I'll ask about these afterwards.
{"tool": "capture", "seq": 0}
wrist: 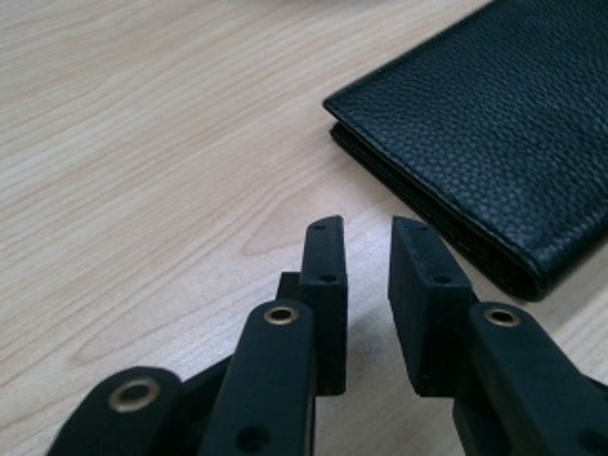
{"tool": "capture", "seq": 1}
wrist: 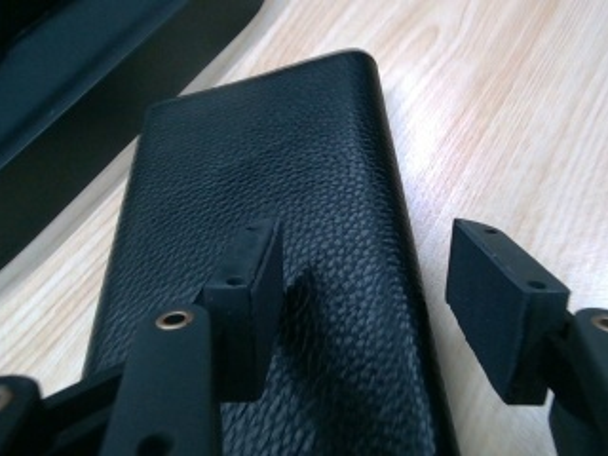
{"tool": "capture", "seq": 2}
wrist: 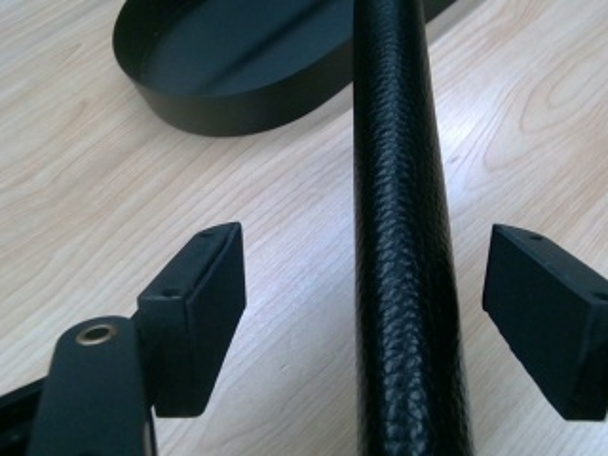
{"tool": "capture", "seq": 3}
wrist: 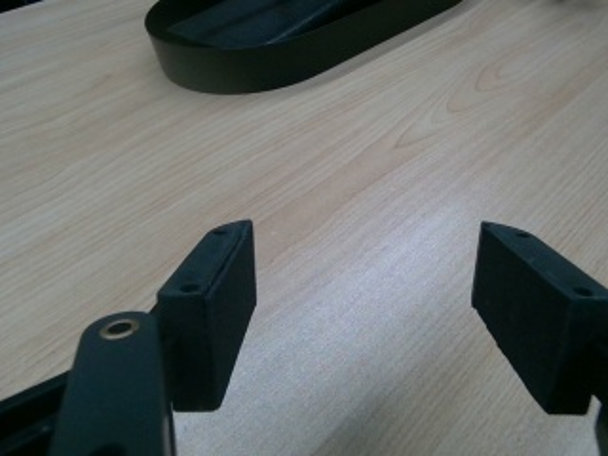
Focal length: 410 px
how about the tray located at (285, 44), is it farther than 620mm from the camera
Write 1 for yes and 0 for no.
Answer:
0
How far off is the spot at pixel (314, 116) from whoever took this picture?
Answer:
250mm
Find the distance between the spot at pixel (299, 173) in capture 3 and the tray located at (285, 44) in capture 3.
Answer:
98mm
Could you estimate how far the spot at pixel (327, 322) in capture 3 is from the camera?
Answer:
155mm
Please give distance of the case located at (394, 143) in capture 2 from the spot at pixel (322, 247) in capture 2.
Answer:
102mm
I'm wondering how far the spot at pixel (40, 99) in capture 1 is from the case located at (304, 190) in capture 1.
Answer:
193mm
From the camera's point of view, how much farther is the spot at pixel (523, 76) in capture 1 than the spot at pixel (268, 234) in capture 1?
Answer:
65mm
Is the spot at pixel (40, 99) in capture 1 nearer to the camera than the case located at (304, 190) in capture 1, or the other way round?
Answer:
the case located at (304, 190) in capture 1
